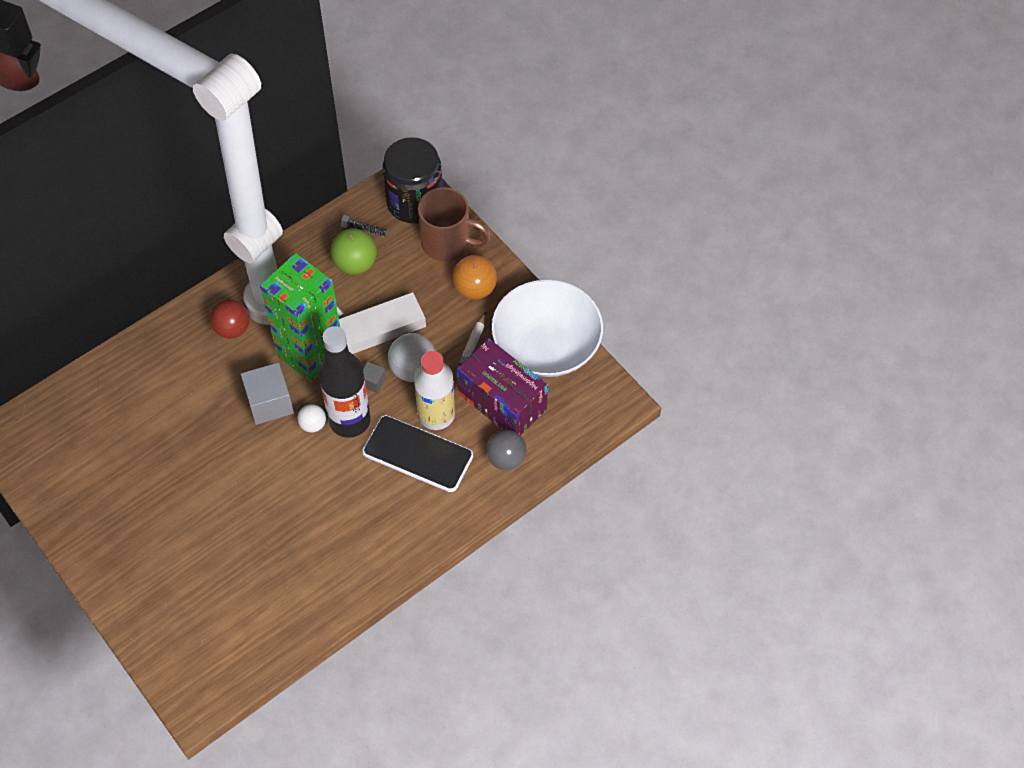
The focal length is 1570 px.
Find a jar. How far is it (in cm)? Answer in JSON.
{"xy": [410, 176], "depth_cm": 231.4}
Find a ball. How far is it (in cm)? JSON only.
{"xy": [506, 450], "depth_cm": 216.0}
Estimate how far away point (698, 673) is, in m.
2.862
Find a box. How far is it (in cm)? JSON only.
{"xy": [300, 314], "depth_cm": 211.5}
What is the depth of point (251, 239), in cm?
214.3
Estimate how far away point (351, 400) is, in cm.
213.8
